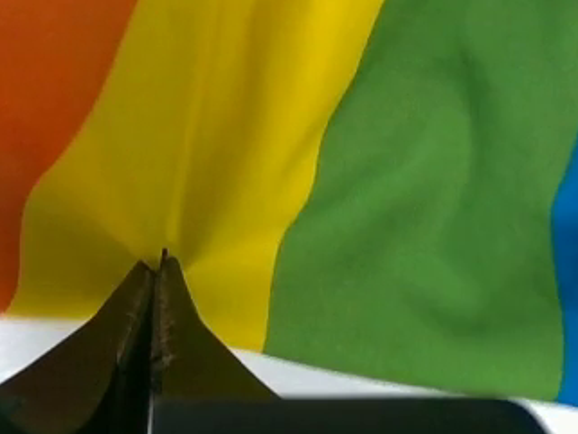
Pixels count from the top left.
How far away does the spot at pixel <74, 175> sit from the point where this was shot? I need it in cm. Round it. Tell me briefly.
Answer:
Estimated at 14 centimetres.
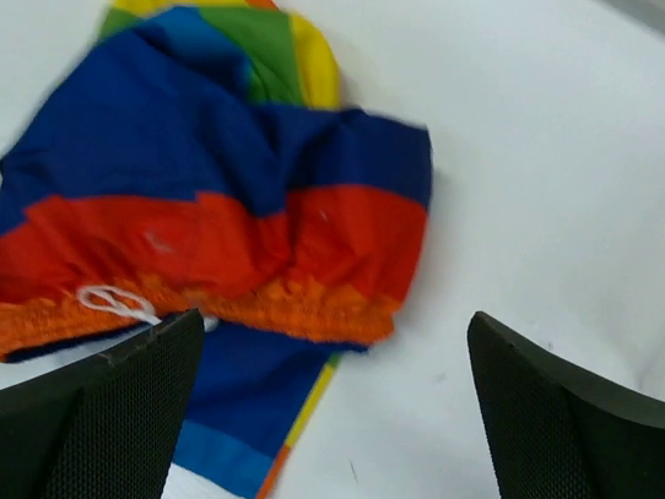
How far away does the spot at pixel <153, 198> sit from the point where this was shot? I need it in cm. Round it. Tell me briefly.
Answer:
Estimated at 31 centimetres.
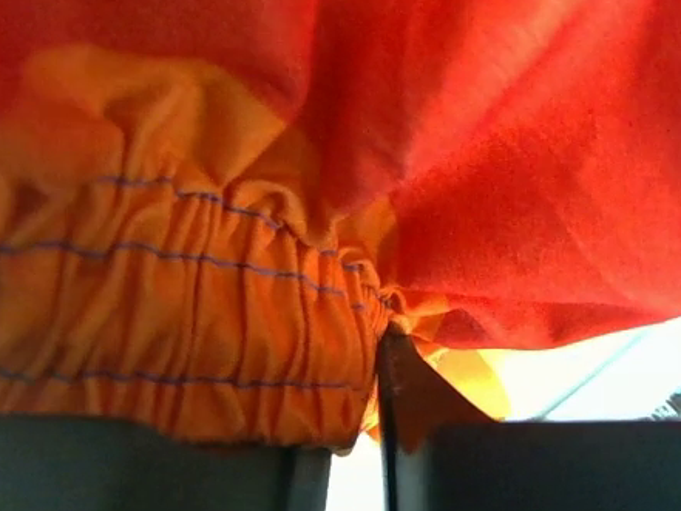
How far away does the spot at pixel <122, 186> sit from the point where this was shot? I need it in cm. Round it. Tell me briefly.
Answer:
Estimated at 9 centimetres.
